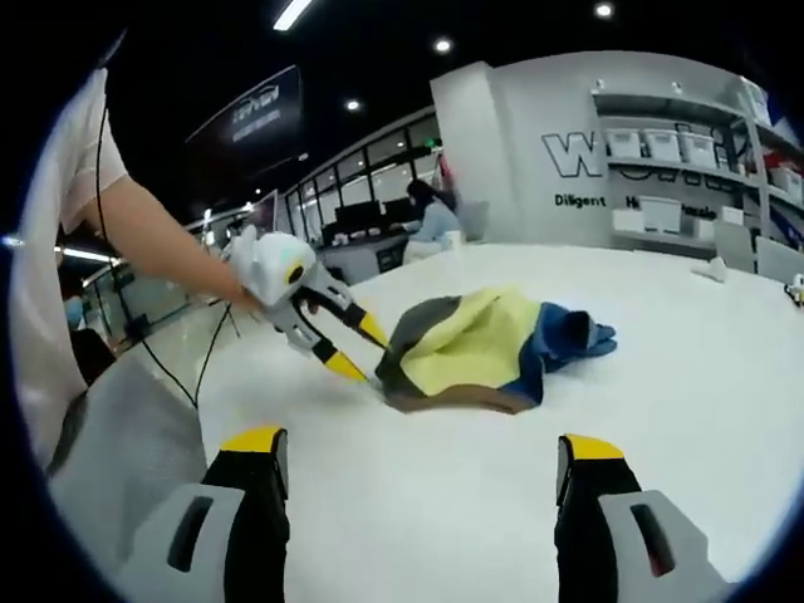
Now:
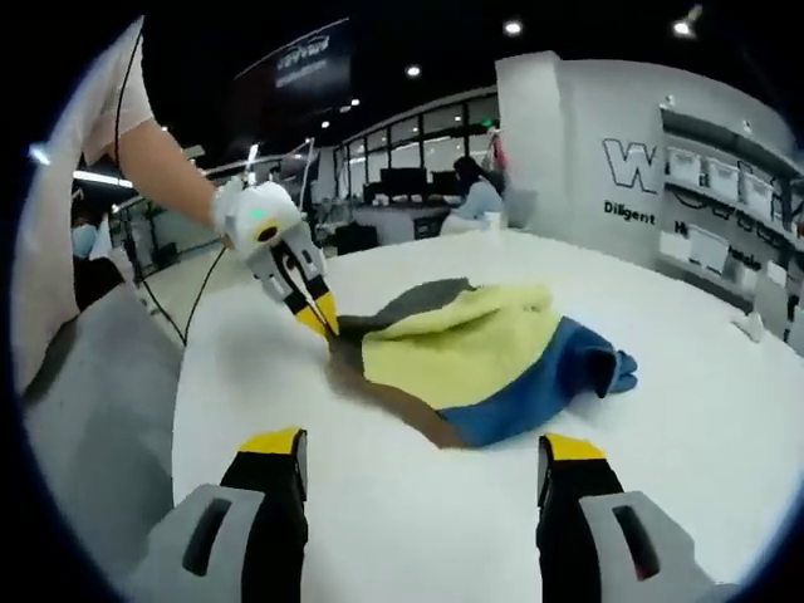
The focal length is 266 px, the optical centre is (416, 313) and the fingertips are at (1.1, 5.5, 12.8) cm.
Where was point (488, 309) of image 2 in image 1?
[483, 307]
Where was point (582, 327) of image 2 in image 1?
[560, 307]
